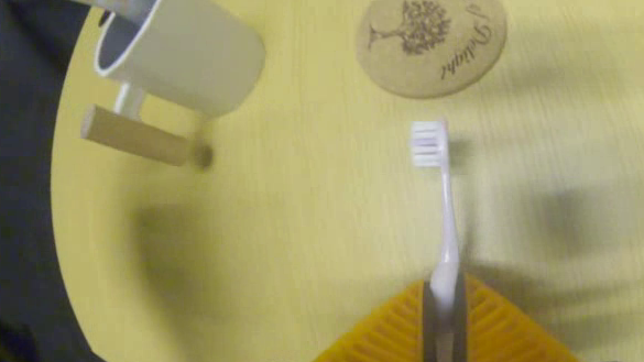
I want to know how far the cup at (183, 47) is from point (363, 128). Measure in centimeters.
~12.2 centimeters

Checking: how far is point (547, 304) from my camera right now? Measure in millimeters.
~142 millimeters

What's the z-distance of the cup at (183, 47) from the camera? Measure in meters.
~0.185 meters

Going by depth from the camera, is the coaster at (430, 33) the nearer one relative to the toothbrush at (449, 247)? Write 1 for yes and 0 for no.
0

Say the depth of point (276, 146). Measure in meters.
~0.234 meters

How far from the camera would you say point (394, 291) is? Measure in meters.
~0.184 meters

